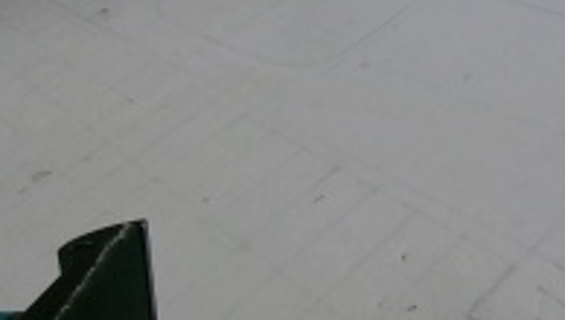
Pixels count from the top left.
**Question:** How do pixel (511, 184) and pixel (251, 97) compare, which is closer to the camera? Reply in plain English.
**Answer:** Weighing pixel (511, 184) against pixel (251, 97) for camera distance, the nearer is pixel (511, 184).

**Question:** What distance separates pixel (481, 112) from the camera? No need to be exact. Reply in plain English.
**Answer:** In this image, the depth of pixel (481, 112) is roughly 247 mm.

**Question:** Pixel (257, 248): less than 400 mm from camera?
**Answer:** yes

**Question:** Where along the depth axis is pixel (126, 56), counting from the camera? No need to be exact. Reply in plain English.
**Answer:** From the lens, pixel (126, 56) is about 343 mm away.

